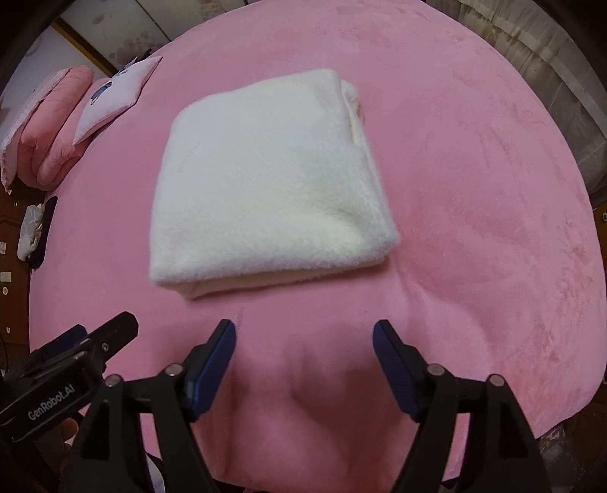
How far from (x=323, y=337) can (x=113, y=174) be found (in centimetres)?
58.9

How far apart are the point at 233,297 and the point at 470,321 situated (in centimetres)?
24.6

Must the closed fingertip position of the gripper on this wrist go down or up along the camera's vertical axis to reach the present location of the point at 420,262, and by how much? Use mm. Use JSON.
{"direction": "up", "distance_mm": 35}

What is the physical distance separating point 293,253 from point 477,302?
0.613ft

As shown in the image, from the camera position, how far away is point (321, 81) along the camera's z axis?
262 millimetres

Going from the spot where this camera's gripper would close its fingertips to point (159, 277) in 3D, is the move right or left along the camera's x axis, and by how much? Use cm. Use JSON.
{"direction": "left", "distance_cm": 15.6}

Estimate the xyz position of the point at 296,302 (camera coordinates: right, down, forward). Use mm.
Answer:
(-7, 40, 225)

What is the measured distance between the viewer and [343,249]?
0.652ft

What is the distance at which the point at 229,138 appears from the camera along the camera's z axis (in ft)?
0.824

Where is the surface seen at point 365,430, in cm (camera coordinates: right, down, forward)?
(6.1, 16.8, 18.1)

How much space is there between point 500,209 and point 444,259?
0.097 metres

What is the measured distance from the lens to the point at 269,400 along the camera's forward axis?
0.686 feet

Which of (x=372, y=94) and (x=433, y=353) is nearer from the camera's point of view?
(x=433, y=353)

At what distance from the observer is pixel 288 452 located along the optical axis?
0.189 metres

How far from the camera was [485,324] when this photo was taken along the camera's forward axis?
0.173 m

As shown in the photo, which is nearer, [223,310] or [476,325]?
[476,325]

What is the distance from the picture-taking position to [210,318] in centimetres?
24.3

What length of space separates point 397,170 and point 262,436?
1.053ft

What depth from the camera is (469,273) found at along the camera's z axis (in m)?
0.186

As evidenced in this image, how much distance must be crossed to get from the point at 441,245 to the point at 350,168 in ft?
0.375

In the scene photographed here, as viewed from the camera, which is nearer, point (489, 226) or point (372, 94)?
point (489, 226)

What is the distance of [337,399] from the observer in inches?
7.73

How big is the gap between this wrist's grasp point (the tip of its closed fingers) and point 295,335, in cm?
9.7

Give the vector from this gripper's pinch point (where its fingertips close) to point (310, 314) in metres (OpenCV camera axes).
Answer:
(0.005, 0.014, 0.090)

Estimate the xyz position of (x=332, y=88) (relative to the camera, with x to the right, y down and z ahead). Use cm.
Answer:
(3.9, -23.8, 25.6)
